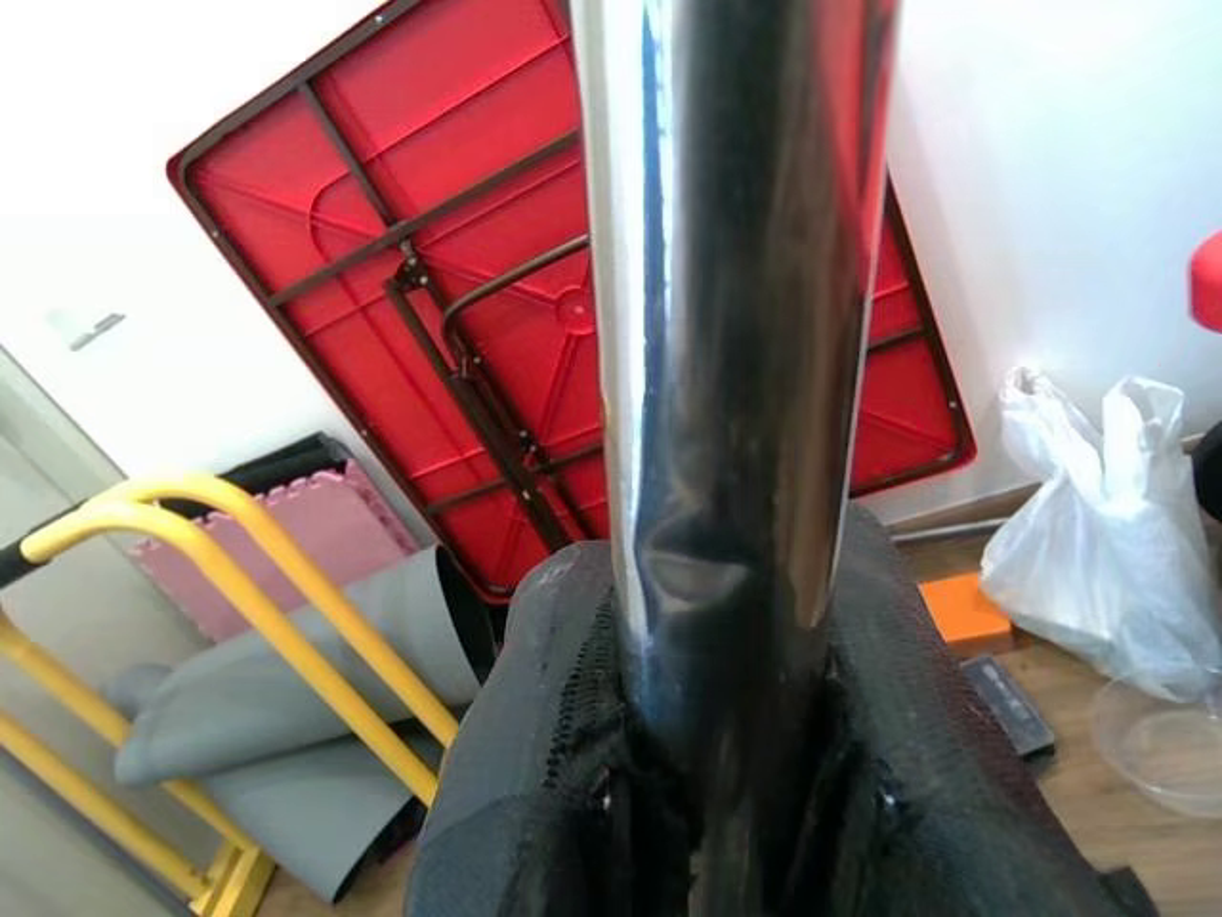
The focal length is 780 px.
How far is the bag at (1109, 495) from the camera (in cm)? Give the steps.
True size: about 35.3 cm
Endpoints: (1097, 667), (1118, 384)
Apparent size = sqrt((1118 - 1097)^2 + (667 - 384)^2) = 284 px
Depth = focal length * true size / apparent size = 780 * 35.3 / 284 = 97.0 cm
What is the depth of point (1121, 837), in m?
0.853
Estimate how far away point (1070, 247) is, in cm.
103.1
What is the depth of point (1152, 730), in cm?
91.4
